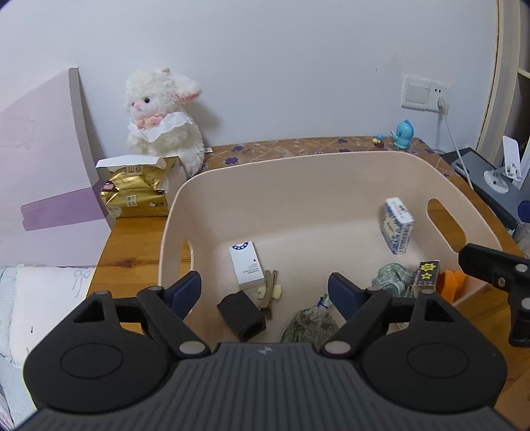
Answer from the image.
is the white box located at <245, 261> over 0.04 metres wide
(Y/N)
N
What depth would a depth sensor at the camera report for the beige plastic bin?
0.312 metres
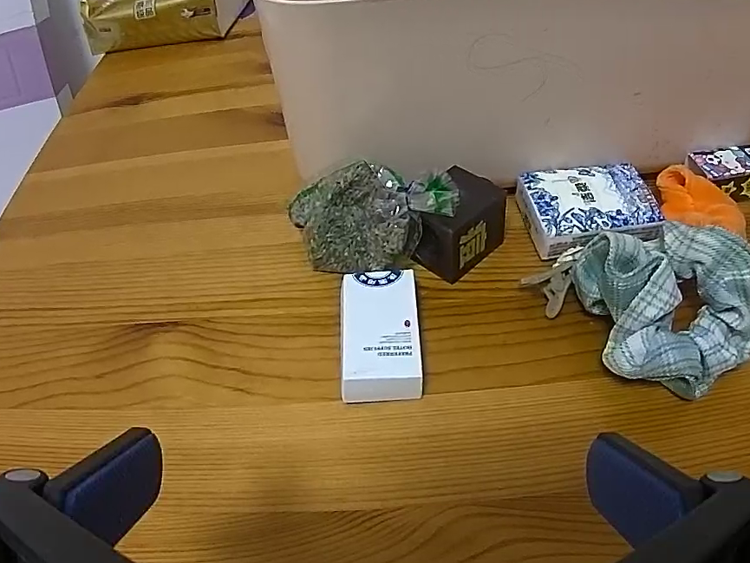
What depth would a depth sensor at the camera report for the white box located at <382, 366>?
0.241 metres
